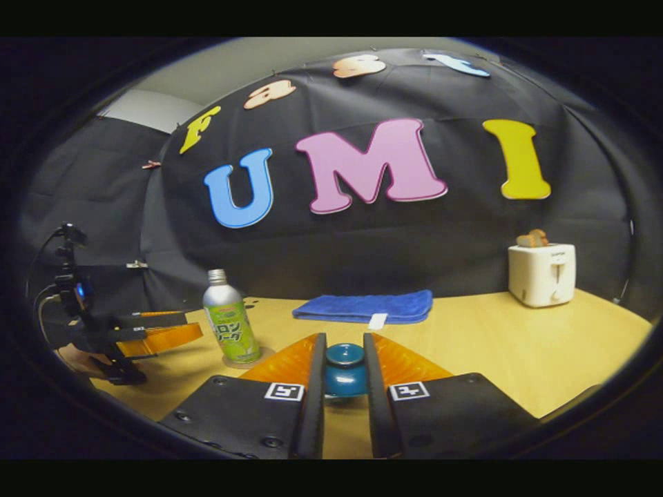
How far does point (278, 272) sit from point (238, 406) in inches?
26.18

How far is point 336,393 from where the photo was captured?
0.092m

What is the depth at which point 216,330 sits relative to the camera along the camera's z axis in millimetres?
251

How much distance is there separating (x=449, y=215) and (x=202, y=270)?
34.12 inches

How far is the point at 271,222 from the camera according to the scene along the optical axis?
64.7 centimetres

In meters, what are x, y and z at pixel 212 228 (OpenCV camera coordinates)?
(-0.468, -0.097, 0.716)

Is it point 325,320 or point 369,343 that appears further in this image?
point 325,320

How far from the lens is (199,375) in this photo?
21.0cm

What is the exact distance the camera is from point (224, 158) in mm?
665

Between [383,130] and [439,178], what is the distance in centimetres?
20.2

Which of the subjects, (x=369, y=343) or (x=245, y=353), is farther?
(x=245, y=353)

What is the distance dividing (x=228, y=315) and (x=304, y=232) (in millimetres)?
400

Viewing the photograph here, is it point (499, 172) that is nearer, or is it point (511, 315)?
point (511, 315)

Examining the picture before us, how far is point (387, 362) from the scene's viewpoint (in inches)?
3.65

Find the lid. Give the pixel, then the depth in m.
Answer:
[344,369], 0.104 m

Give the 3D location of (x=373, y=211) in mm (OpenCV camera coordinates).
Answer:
(108, -109, 526)

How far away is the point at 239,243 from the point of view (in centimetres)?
71.9

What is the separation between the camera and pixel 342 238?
57.8 centimetres
